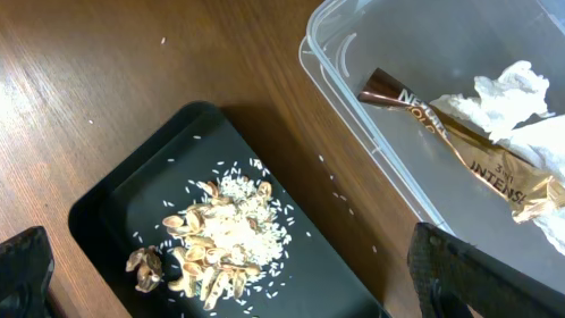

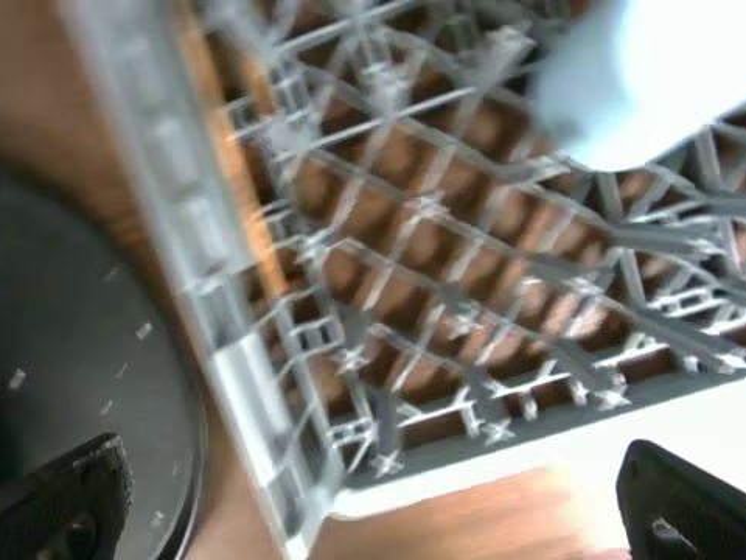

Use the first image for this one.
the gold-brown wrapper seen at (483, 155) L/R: right
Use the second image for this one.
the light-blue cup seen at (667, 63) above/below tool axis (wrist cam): 7 cm up
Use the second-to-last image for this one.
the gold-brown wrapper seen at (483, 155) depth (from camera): 28 cm
